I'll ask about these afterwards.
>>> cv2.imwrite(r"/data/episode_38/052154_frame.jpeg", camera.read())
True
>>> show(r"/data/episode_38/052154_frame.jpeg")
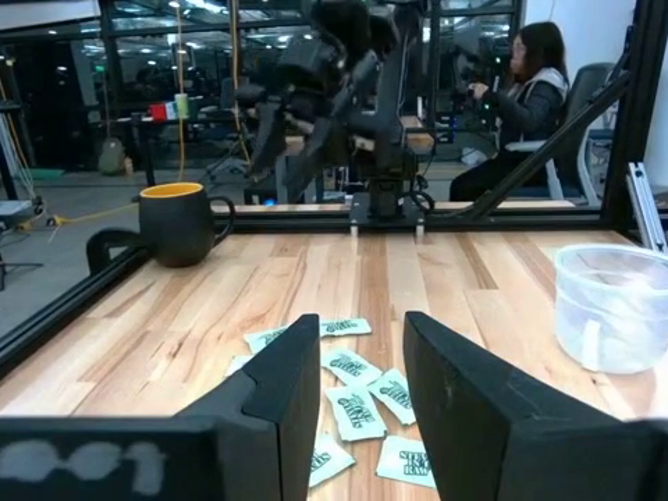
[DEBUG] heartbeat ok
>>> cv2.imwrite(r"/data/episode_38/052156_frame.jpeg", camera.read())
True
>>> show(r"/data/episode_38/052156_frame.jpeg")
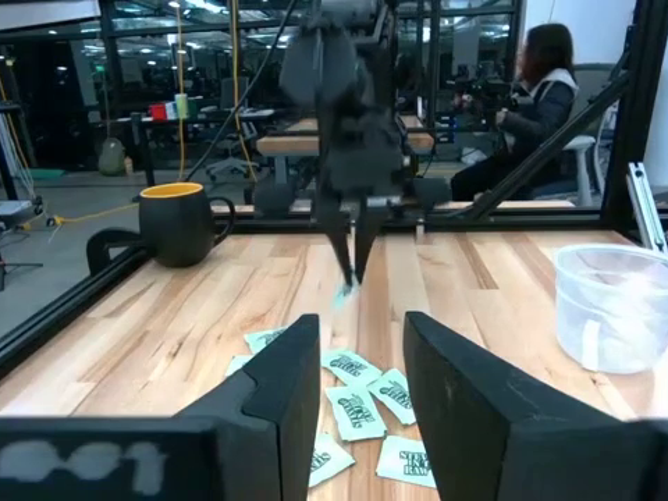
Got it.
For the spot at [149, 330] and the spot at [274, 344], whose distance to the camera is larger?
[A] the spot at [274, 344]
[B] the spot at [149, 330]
[B] the spot at [149, 330]
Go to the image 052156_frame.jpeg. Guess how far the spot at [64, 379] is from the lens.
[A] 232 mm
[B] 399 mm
[B] 399 mm
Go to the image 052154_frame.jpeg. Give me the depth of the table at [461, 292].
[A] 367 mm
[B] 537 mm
[B] 537 mm
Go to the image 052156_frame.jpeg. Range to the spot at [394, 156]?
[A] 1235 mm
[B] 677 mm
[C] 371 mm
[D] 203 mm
[C] 371 mm
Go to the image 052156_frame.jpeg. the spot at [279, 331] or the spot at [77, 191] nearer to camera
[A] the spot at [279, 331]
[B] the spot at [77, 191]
[A] the spot at [279, 331]
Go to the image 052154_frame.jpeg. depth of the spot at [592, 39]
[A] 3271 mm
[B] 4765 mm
[A] 3271 mm
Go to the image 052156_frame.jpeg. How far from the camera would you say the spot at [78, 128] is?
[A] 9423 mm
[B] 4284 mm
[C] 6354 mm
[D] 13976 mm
[B] 4284 mm
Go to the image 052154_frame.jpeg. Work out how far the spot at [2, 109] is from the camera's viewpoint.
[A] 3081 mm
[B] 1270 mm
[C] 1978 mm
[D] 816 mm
[A] 3081 mm
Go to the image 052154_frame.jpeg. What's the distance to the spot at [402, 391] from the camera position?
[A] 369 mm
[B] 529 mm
[A] 369 mm
